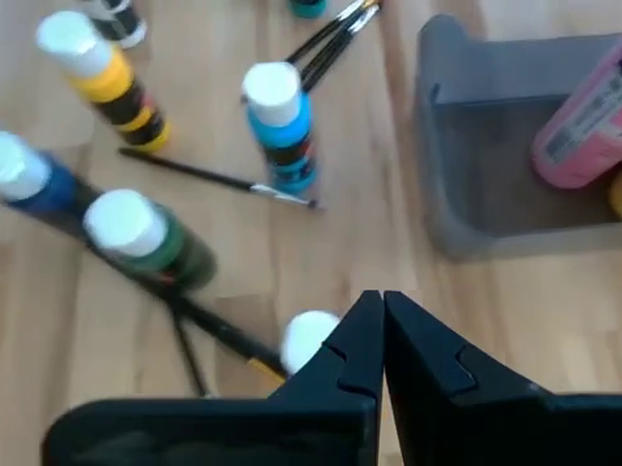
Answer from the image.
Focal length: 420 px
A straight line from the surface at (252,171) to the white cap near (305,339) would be sixteen centimetres long.
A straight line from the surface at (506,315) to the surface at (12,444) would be thirty-one centimetres long.
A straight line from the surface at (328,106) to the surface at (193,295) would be seventeen centimetres long.
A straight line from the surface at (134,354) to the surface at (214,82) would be twenty centimetres long.
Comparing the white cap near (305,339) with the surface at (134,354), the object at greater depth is the surface at (134,354).
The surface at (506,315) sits twenty-six centimetres from the camera.
